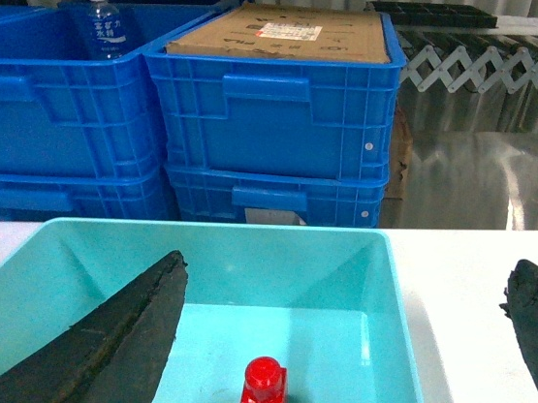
To aim the arm at the red block at <264, 382>, jog it 4.4 centimeters left and 19.1 centimeters down.
The fingertips would draw level with the red block at <264, 382> after a forward move of 8.7 centimeters.
To touch the blue box at <397, 306>, the robot must shift its gripper 5.2 centimeters right, 15.0 centimeters down and 12.1 centimeters forward.
